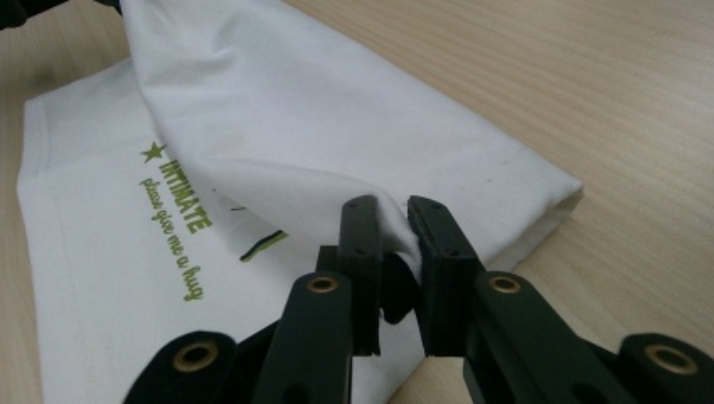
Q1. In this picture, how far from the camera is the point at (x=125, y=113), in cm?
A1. around 26.8 centimeters

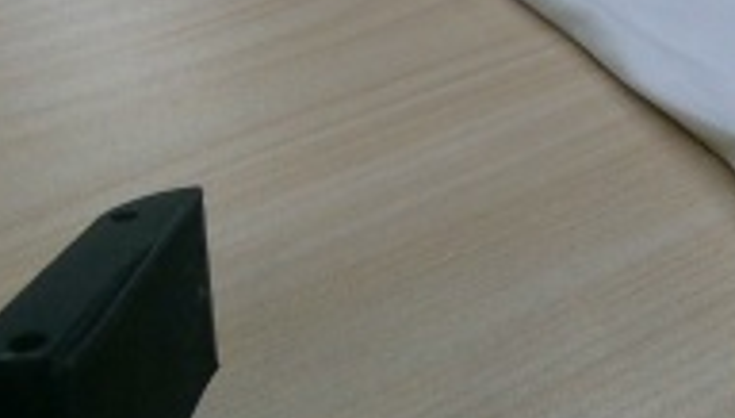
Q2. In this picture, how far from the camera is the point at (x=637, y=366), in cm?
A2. around 13.5 centimeters

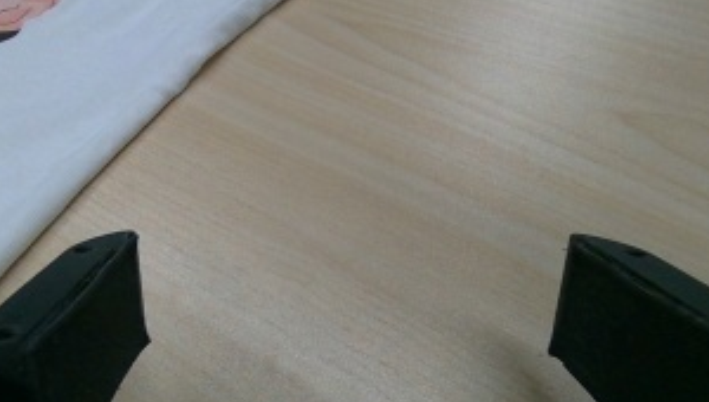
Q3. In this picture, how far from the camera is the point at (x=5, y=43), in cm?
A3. around 17.3 centimeters

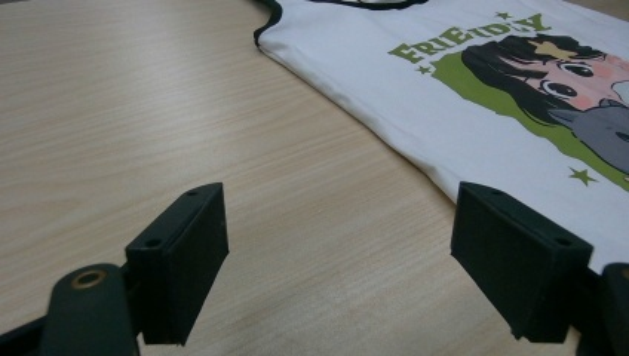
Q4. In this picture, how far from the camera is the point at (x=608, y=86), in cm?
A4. around 23.1 centimeters

